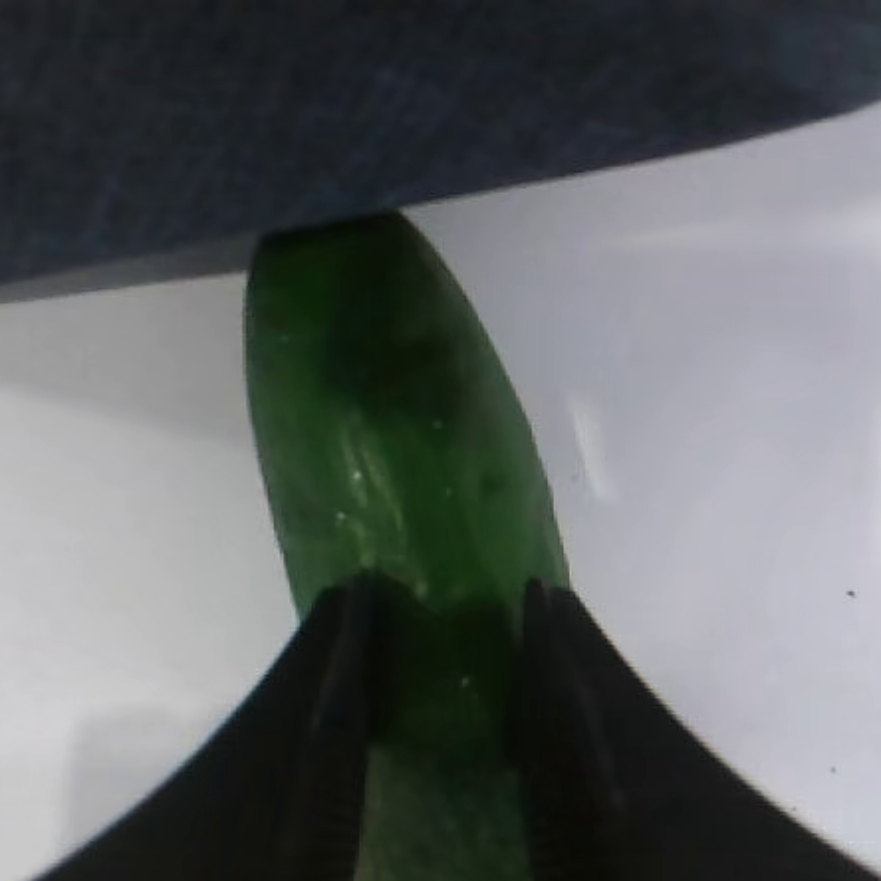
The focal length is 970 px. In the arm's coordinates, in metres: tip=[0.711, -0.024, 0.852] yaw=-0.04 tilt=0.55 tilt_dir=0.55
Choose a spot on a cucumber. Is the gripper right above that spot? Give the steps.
Cucumber: at (389, 439)
Going straight down, the gripper lands at: (441, 644)
Offset right in the image ≈ -0.008 m
Offset up in the image ≈ 0.027 m
Image right, in the arm's axes = (cos(yaw), sin(yaw)) = (cos(-0.04), sin(-0.04)) = (0.999, -0.040)
Image up, in the arm's axes = (-sin(yaw), cos(yaw)) = (0.040, 0.999)
Move = offset right * image right + offset up * image up = -0.008 * (0.999, -0.040) + 0.027 * (0.040, 0.999) = (-0.007, 0.027) m
New position = tip + move = (0.711, -0.024) + (-0.007, 0.027) = (0.704, 0.003) m
Length of the move = sqrt((-0.007)^2 + 0.027^2) = 0.028 m
Lined up (within 0.02 m)? 0.028 >= 0.02, so no
